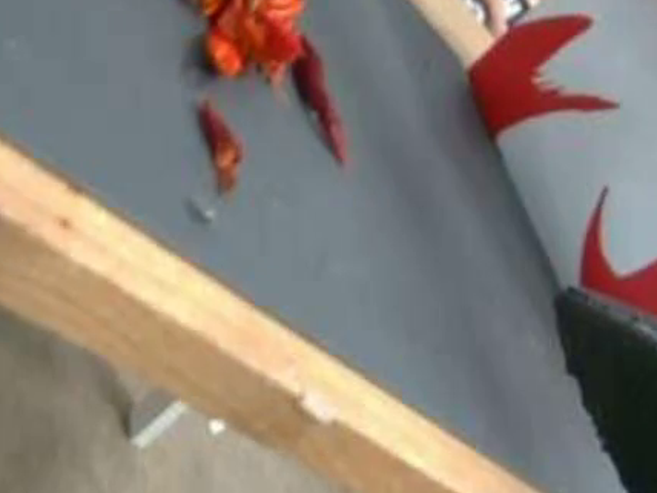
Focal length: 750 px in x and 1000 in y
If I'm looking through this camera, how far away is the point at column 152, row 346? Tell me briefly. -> It's about 187 millimetres away.
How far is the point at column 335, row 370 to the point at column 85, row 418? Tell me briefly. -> approx 1004 millimetres
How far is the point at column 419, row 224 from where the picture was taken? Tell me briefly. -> 385 millimetres.
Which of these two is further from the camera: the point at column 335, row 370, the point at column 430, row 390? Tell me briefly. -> My answer is the point at column 430, row 390.
